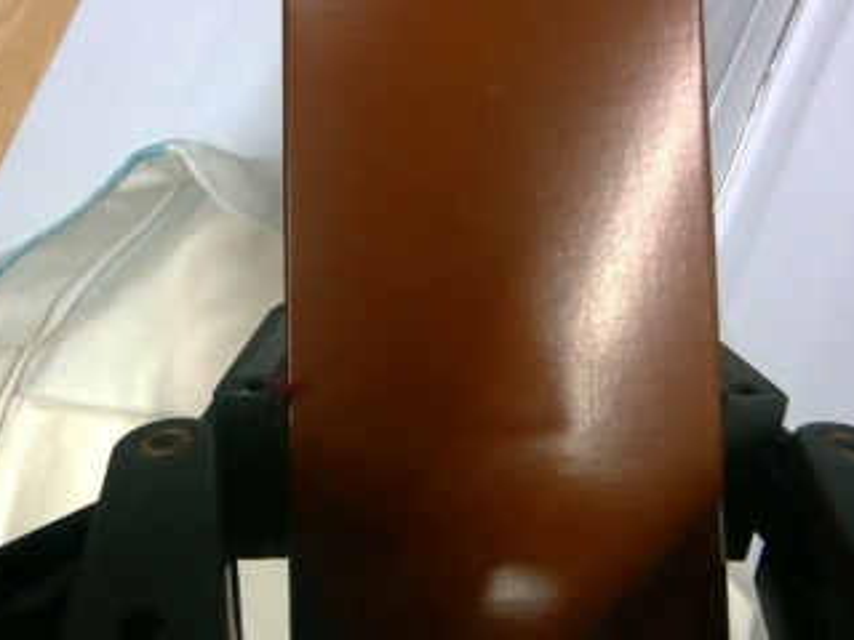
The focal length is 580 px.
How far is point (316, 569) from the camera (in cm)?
7.4
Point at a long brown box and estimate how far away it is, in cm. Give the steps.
Pixel: (508, 414)
Edges: (291, 321), (713, 316)
Size in the image = sqrt((713 - 291)**2 + (321 - 316)**2) = 422 px
True size ~ 5.4 cm
Depth = focal length * true size / size in the image = 580 * 5.4 / 422 = 7.4 cm
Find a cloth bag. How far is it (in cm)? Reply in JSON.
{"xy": [94, 326], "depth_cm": 23.8}
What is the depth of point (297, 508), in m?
0.075
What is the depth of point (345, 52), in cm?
7.7
